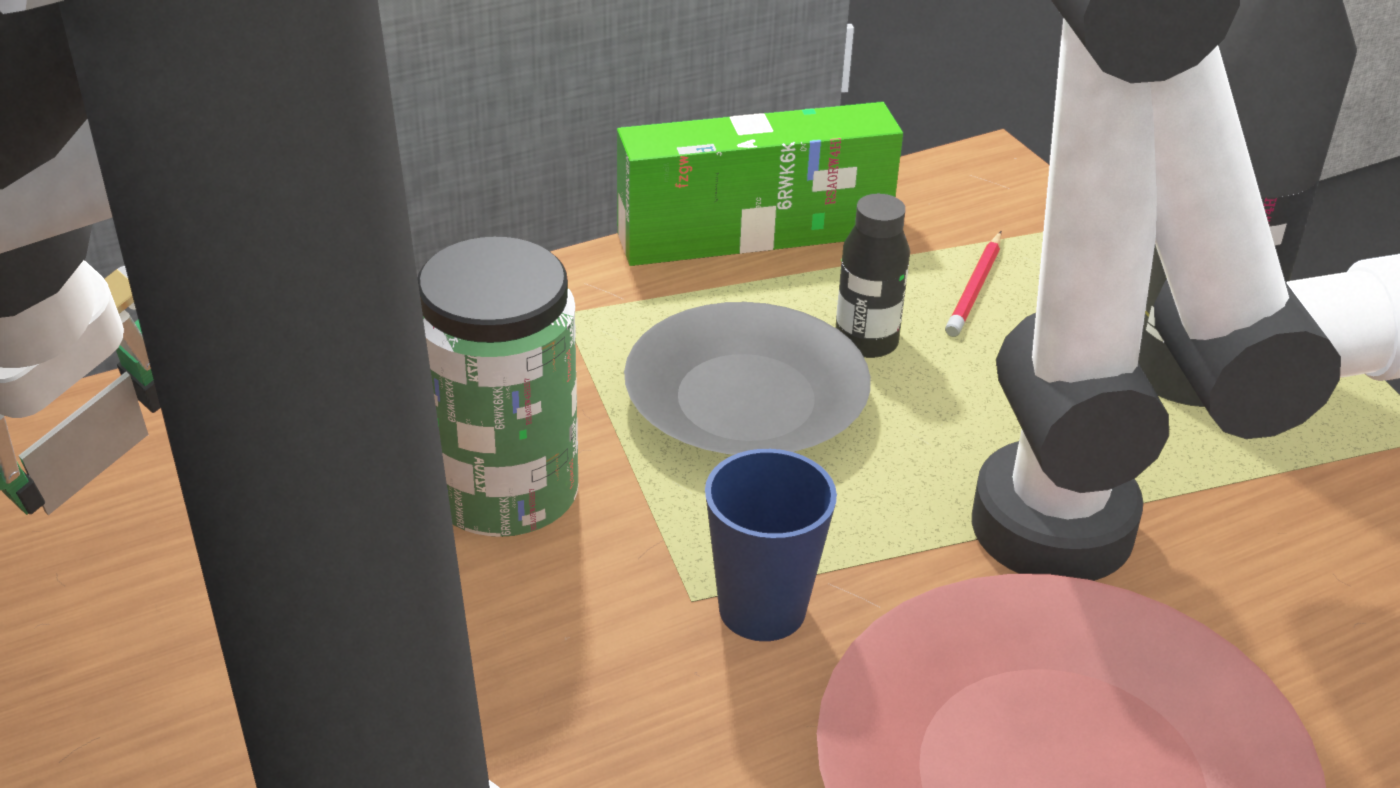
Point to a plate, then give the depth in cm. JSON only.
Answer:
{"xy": [747, 378], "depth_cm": 109.1}

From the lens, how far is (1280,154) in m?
0.97

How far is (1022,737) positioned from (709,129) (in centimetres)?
48.4

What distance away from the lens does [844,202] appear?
119.9 centimetres

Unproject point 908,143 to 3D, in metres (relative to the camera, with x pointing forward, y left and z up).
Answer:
(2.758, -0.331, 0.397)

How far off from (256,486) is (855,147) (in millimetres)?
772

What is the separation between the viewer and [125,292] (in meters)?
0.71

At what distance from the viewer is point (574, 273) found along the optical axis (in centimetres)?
118.3

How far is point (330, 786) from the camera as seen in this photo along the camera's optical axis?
1.715 ft

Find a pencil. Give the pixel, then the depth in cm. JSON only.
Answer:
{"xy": [973, 287], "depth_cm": 116.5}

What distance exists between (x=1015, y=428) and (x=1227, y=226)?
261mm

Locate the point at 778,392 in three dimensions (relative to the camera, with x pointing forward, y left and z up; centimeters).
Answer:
(108.2, -4.9, 0.1)

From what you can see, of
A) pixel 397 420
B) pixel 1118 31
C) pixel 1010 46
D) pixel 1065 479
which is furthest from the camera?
pixel 1010 46

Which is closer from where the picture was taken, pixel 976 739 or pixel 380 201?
pixel 380 201

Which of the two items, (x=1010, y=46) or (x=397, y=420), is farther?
(x=1010, y=46)

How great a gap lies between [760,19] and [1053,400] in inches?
26.92

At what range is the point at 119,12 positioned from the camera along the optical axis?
0.39 metres

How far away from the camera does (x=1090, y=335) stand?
0.87m

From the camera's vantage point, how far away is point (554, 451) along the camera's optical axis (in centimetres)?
95.3
